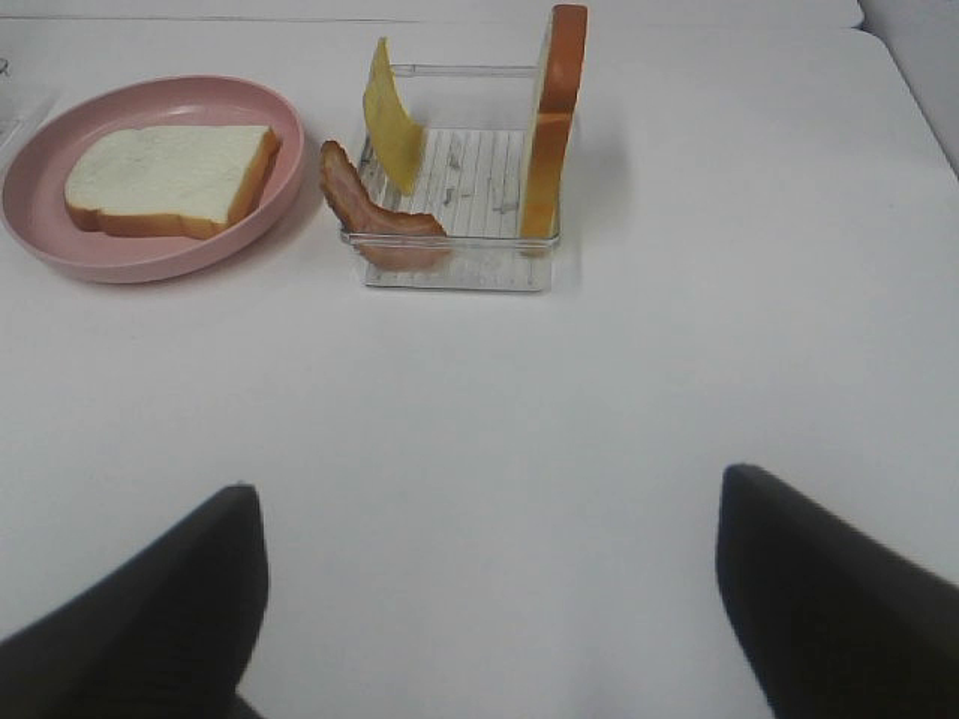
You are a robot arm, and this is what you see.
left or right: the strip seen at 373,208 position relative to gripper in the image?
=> left
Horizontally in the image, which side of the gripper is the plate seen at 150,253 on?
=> left
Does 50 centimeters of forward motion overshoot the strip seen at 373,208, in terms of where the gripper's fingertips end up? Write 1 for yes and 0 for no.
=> 1
